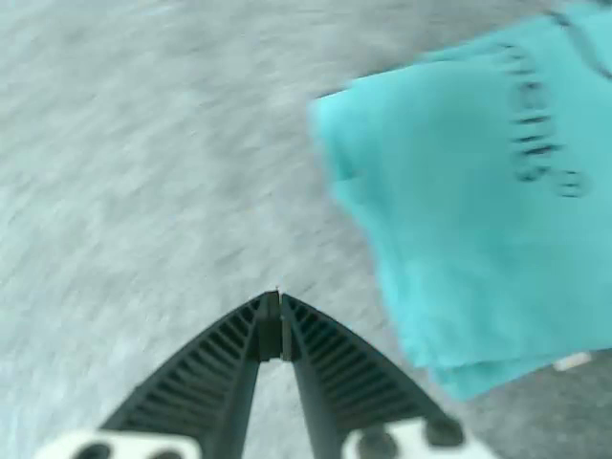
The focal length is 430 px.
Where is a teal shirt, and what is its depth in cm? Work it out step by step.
Pixel: (477, 210)
Edge pixels: (453, 47), (562, 356)
Size in pixels = sqrt((562 - 453)^2 + (356 - 47)^2) = 328 px
Actual size: about 14.7 cm
Distance from the camera = focal length * actual size / size in pixels = 430 * 14.7 / 328 = 19.3 cm
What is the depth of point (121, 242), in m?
0.237
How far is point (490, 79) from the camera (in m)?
0.190
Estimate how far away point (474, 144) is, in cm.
18.9
